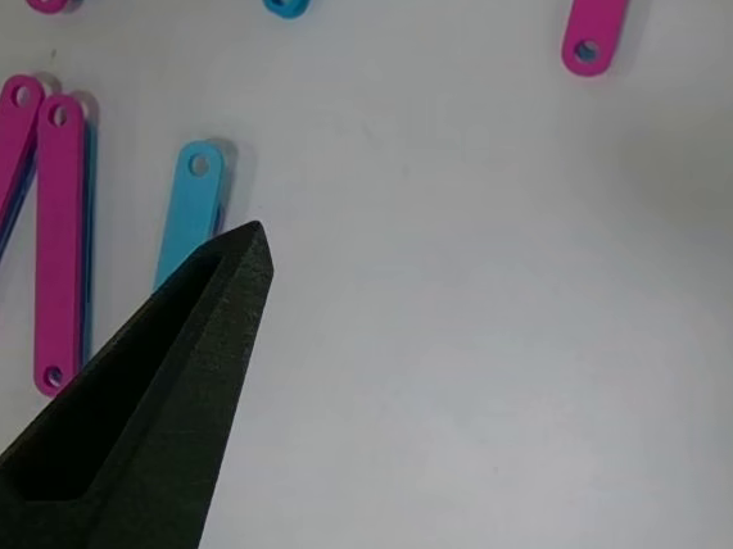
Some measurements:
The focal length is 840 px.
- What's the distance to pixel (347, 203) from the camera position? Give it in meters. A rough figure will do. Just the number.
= 0.35
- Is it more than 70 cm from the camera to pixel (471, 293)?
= No.
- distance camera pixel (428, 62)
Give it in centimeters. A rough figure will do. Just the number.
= 34
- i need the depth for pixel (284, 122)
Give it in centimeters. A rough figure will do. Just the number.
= 36
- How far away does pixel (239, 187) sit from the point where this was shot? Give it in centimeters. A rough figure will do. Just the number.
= 37
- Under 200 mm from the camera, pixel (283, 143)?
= No.
